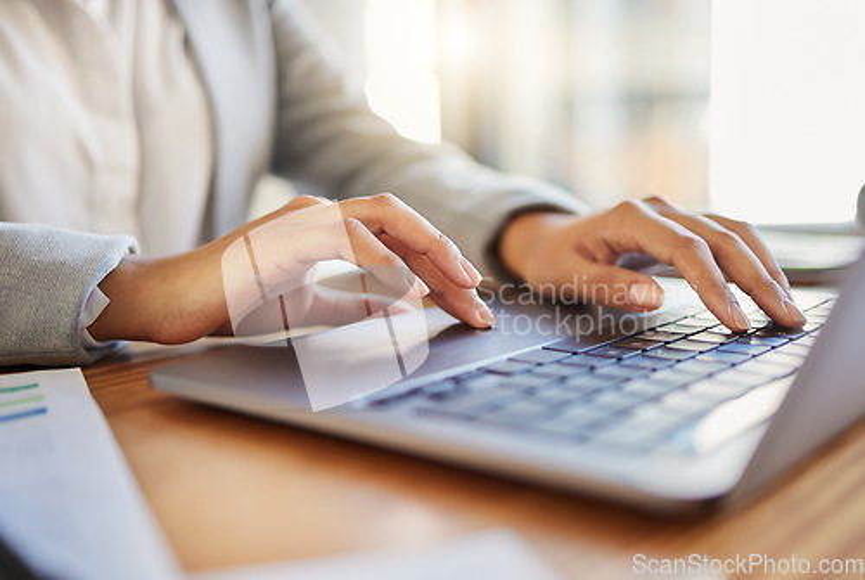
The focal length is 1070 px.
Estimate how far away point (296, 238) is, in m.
0.702
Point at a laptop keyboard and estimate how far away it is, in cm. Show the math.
Position in the image: (621, 383)
Edges: (358, 404), (805, 355)
Span in the image = √((805 - 358)² + (404 - 355)²) = 450 px
Real span ≈ 22.0 cm
Depth = focal length · real span / span in the image = 1070 · 22.0 / 450 = 52.3 cm
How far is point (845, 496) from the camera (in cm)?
46.7
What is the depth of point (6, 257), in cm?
69.7
